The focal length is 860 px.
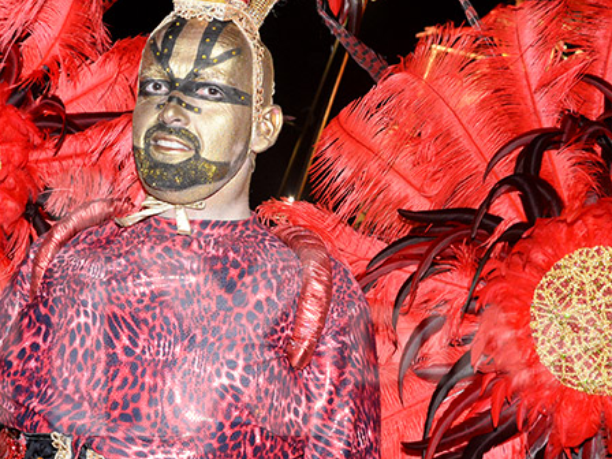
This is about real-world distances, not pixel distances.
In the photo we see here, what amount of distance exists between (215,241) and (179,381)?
241mm

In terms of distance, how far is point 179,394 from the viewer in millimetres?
1300

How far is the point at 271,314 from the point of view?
4.50 ft

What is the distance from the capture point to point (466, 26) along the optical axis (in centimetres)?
173

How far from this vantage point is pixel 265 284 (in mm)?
1387

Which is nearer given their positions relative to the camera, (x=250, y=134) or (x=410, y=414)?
(x=250, y=134)

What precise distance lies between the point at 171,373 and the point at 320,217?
547mm

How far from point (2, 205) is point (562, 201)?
105cm

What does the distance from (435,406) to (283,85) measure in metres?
0.81

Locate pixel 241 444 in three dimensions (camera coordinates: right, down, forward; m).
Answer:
(-0.10, 0.32, 1.29)

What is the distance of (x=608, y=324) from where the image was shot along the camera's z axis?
1.49 meters

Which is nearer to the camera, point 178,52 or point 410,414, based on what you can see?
point 178,52

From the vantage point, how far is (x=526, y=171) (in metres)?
1.60

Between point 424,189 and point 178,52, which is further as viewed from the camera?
point 424,189

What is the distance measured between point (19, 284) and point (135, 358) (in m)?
0.27

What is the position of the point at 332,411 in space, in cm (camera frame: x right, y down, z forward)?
(4, 29, 137)

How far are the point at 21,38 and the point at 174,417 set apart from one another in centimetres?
91

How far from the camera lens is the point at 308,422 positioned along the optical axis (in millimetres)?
1366

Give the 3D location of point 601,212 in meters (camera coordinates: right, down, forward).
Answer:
(0.50, -0.03, 1.54)

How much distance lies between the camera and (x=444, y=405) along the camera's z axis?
168cm

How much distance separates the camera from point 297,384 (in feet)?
4.50
